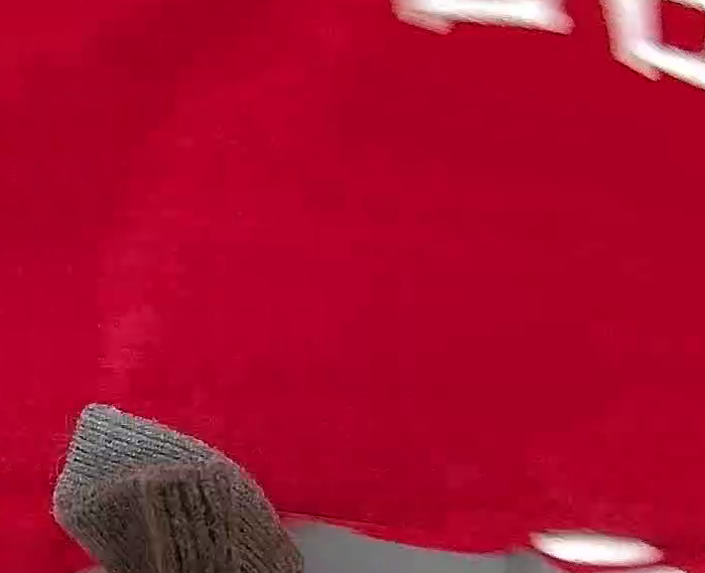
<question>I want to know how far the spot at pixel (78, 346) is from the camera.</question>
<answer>322 mm</answer>
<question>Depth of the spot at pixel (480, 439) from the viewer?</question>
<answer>316 mm</answer>
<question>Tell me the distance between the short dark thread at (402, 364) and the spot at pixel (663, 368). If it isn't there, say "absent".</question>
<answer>absent</answer>
